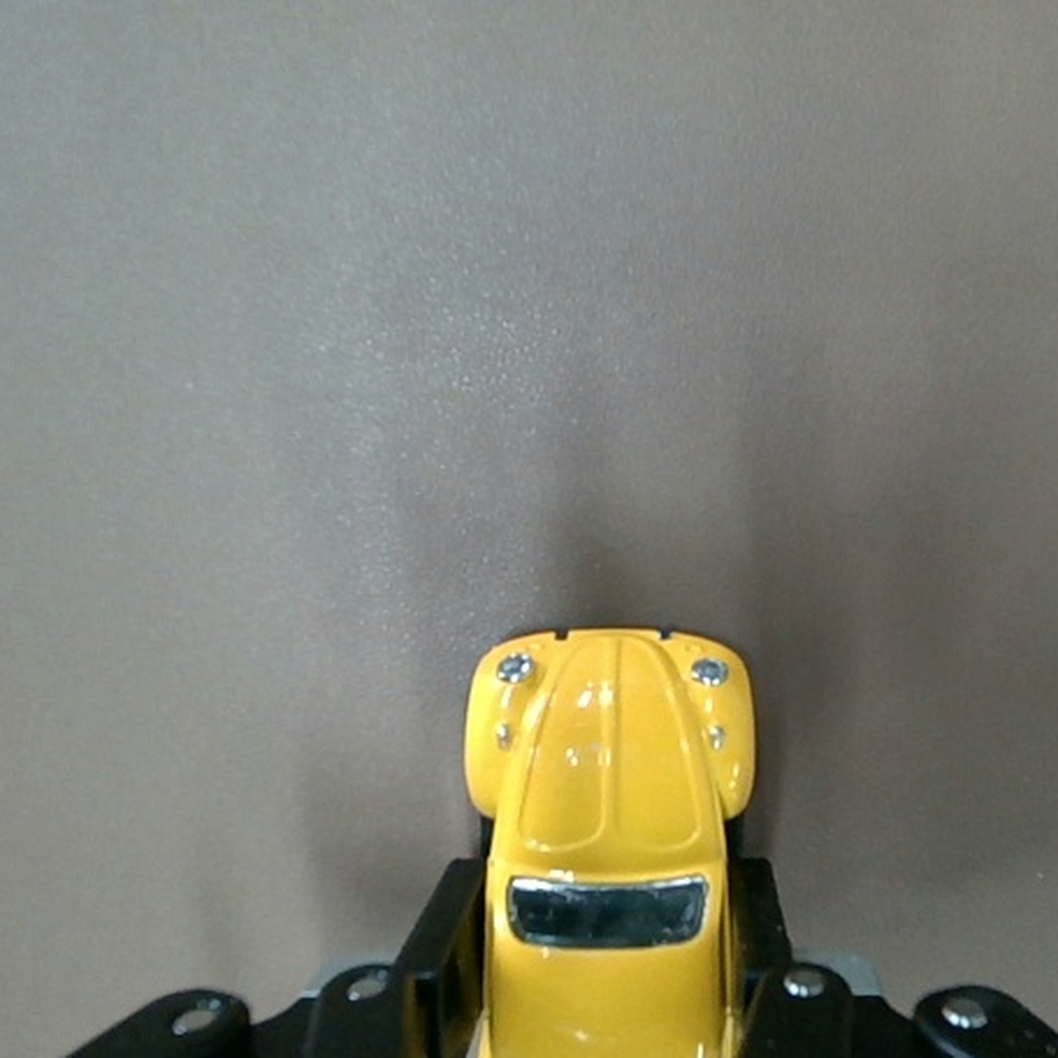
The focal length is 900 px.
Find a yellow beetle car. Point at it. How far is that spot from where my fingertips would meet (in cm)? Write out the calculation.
Where the fingertips would meet: at (607, 906), depth: about 16.4 cm
Yellow beetle car: at (606, 736), depth: about 14.1 cm
Ahead = object depth - fingertip depth = 14.1 - 16.4 = -2.3 cm
Right of the fingertips: about 0.1 cm
Down from the fingertips: about -3.6 cm
Total distance = sqrt(ahead^2 + right^2 + down^2) = sqrt((-2.3)^2 + 0.1^2 + (-3.6)^2) = 4.3 cm
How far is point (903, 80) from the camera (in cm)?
15.2
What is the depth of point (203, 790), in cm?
16.1
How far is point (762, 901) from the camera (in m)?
0.14
